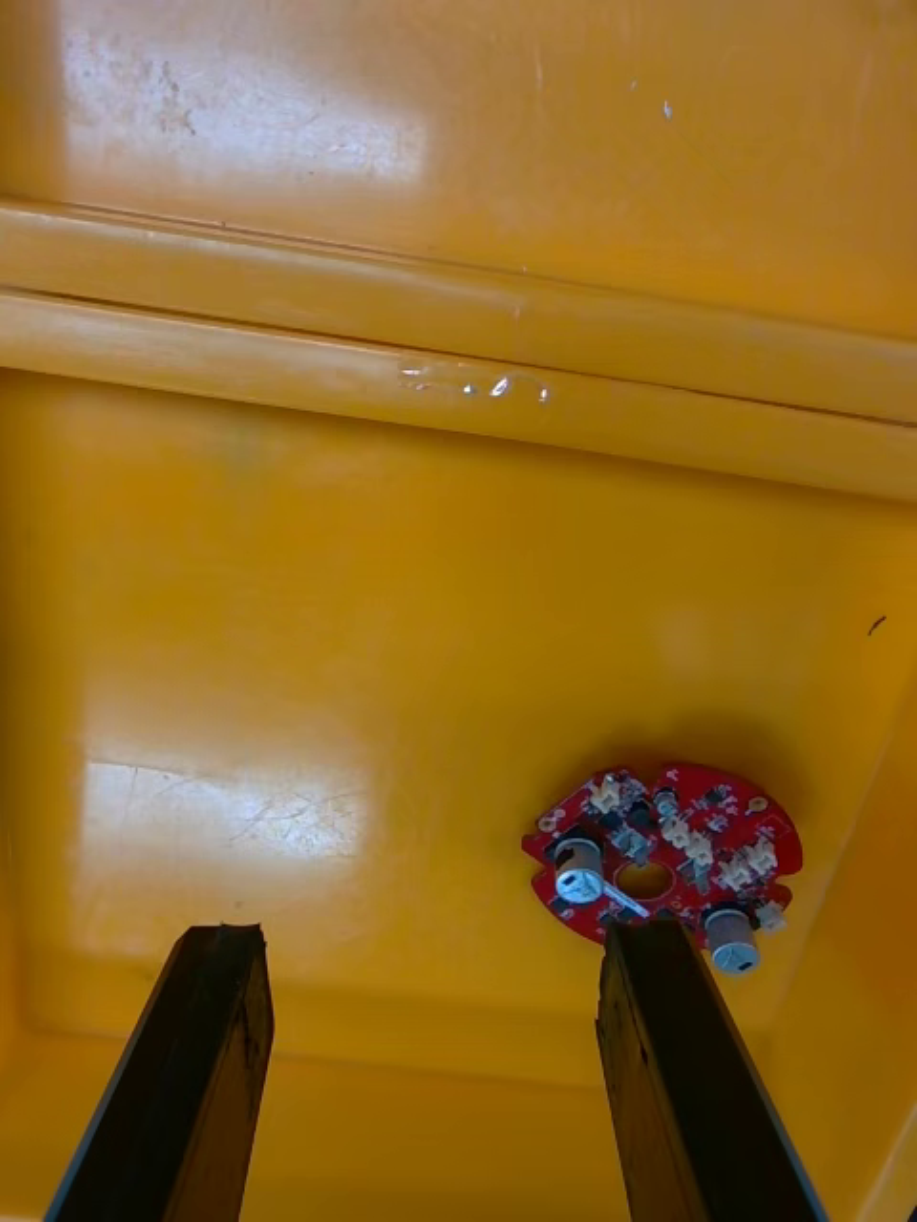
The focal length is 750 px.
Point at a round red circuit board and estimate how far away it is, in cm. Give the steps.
Location: (705, 837)
Opposite edges: (530, 854), (801, 854)
Size in pixels = 801 − 530 = 271 px
Real size ≈ 9.1 cm
Distance from the camera = focal length × real size / size in pixels = 750 × 9.1 / 271 = 25.2 cm
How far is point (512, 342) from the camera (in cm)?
15.0
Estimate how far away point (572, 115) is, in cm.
19.2
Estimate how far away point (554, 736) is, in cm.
25.4
